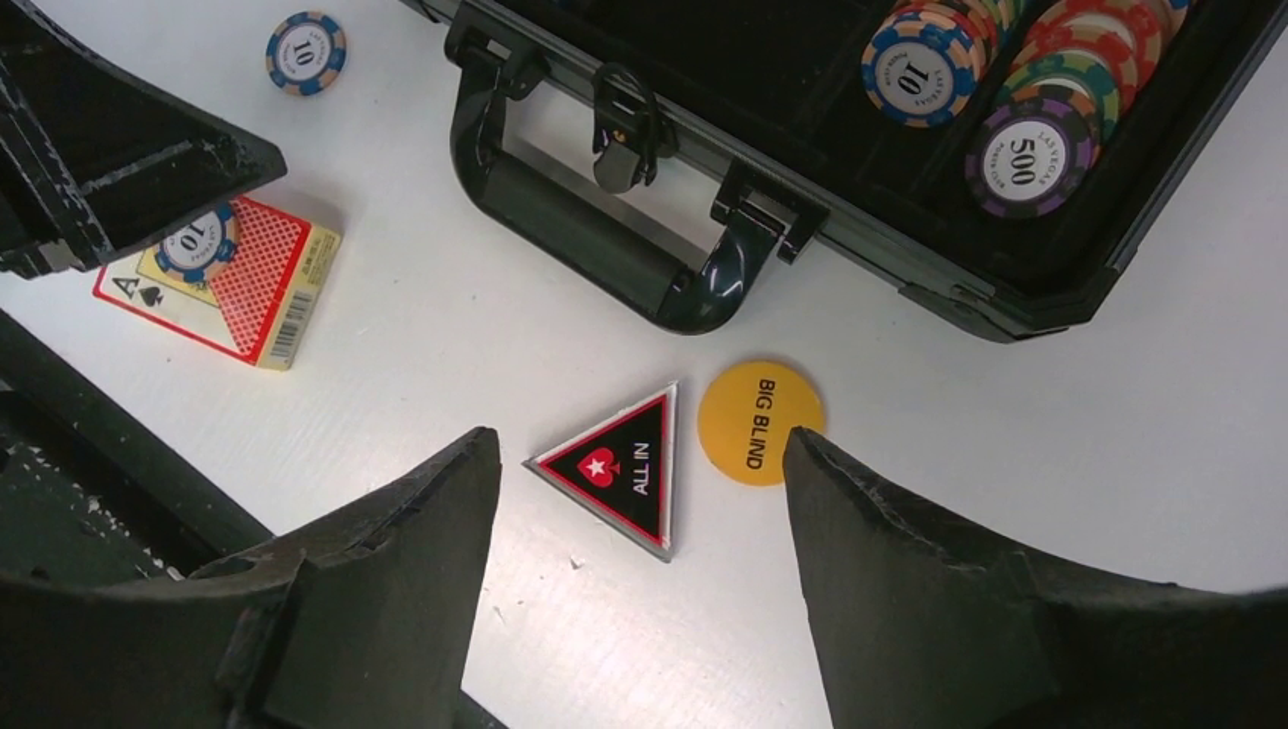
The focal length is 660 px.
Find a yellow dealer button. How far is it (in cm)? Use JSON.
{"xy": [763, 401], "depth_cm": 25.2}
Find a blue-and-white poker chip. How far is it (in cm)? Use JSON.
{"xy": [195, 254], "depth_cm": 27.6}
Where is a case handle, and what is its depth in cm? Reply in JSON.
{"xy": [685, 299], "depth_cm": 24.2}
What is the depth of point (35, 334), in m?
0.32
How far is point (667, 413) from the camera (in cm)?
25.5
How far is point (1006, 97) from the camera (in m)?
0.23
